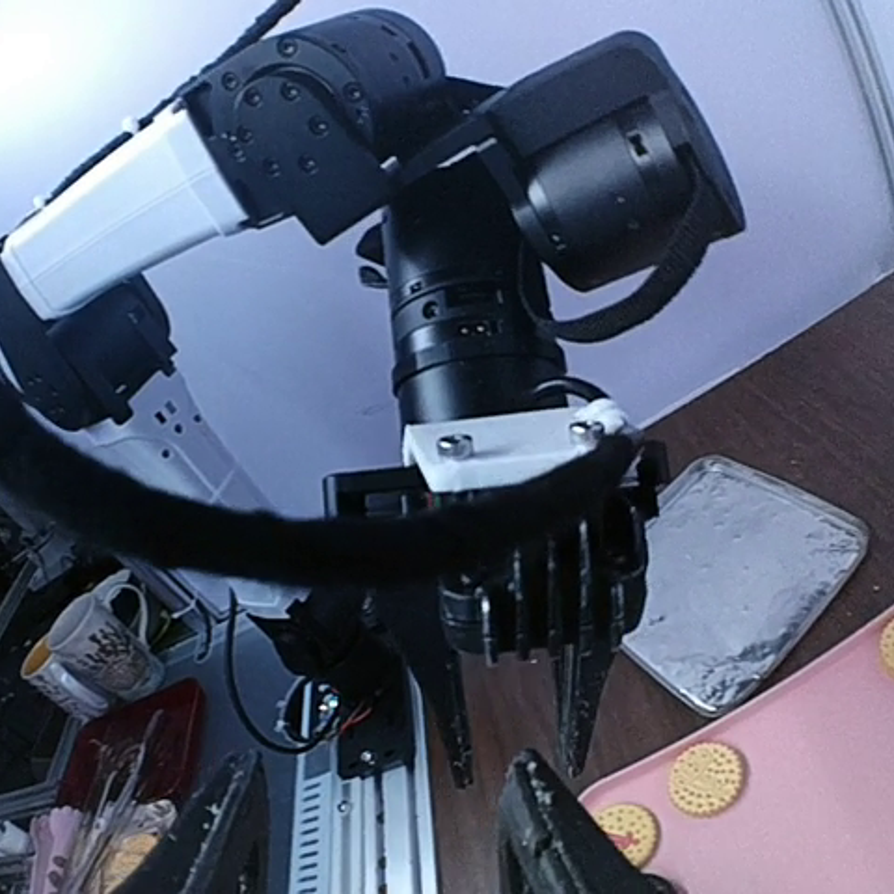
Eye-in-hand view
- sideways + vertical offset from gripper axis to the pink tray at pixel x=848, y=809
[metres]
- You'd move 0.261m right and 0.193m down.
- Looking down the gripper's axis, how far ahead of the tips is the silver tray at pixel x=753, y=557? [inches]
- Looks like 11.0in.
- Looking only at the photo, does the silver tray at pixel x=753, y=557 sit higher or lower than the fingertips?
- The silver tray at pixel x=753, y=557 is higher in the photo.
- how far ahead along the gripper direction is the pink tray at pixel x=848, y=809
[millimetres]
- 75mm in the pointing direction.
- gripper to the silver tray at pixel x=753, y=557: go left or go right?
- Right, that's it.
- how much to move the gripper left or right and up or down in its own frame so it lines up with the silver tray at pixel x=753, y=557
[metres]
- The gripper should go 0.284m right and 0.157m down.
